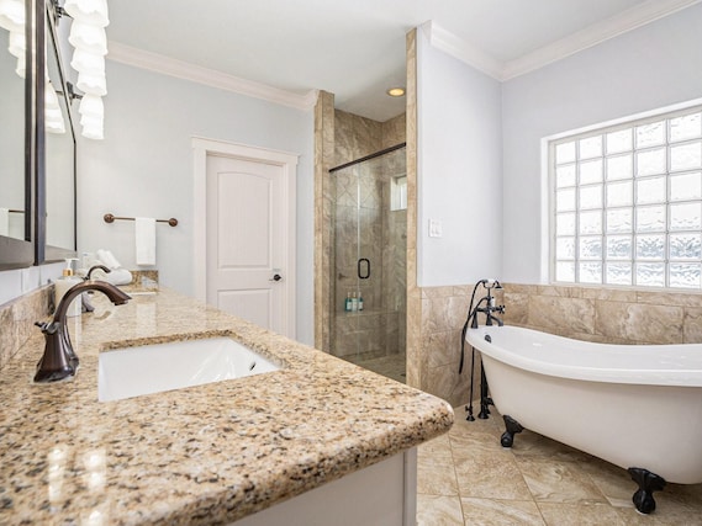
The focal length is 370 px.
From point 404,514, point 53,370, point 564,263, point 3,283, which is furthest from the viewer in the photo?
point 564,263

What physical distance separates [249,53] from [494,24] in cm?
180

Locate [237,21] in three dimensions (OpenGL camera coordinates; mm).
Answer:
(-759, 1627, -2503)

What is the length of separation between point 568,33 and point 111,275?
10.8 feet

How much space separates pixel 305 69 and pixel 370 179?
1.06 meters

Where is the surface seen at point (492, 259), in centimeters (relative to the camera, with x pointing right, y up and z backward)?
(115, 3, -293)

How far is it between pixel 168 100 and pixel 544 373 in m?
3.27

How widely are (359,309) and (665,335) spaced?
7.41 feet

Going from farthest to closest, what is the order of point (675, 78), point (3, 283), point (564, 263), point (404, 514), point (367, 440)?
1. point (564, 263)
2. point (675, 78)
3. point (3, 283)
4. point (404, 514)
5. point (367, 440)

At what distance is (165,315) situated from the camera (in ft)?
4.32

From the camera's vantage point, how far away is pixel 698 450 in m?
1.40

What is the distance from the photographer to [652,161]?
7.53 feet

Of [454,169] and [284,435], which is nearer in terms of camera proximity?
[284,435]

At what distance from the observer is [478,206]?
2.82m

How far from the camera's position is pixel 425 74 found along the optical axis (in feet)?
8.15

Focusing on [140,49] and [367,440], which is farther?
[140,49]

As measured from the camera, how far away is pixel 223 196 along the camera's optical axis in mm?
3359

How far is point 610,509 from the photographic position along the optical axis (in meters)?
1.52

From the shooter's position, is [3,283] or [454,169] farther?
[454,169]

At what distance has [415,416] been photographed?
1.53ft

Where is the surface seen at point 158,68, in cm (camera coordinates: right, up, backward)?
(-151, 153, -295)

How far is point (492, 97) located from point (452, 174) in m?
0.86

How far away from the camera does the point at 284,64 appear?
305 centimetres
